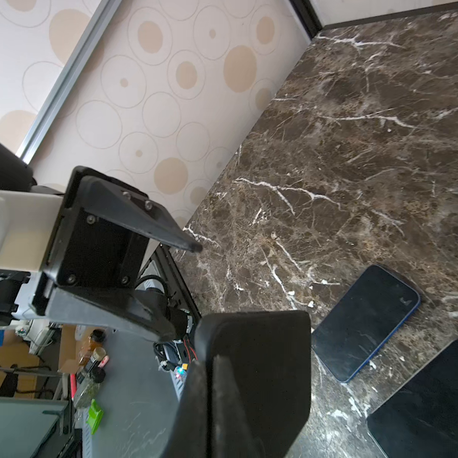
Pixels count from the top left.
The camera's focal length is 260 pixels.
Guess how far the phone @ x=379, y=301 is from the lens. That's 33.9cm.
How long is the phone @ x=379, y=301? 14.8cm.
